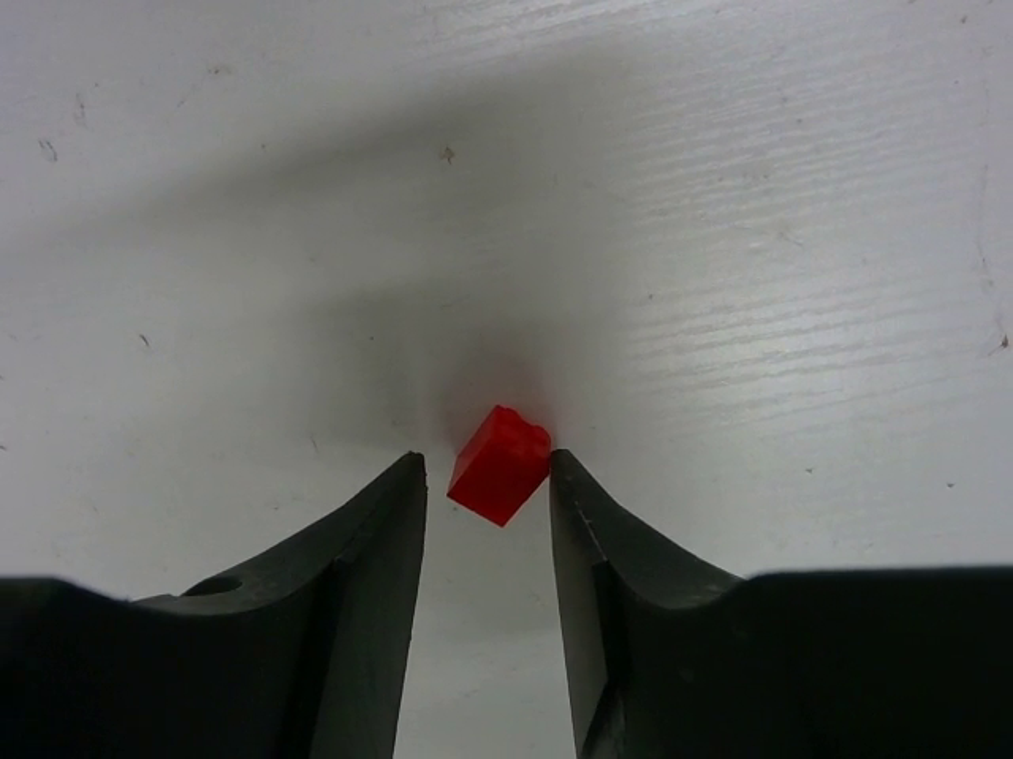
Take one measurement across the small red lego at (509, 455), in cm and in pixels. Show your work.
Physical span ≈ 2.5 cm
Edges: (469, 508), (533, 425)
Span in the image = sqrt((533 - 469)^2 + (508 - 425)^2) = 105 px
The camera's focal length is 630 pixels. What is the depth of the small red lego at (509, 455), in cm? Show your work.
Depth = focal length * physical span / span in the image = 630 * 2.5 / 105 = 15.0 cm
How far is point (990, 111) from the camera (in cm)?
11.5
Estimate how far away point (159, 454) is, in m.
0.165
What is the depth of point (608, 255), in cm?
13.2
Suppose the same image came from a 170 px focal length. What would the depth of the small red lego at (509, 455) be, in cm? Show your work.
Depth = focal length * physical span / span in the image = 170 * 2.5 / 105 = 4.0 cm
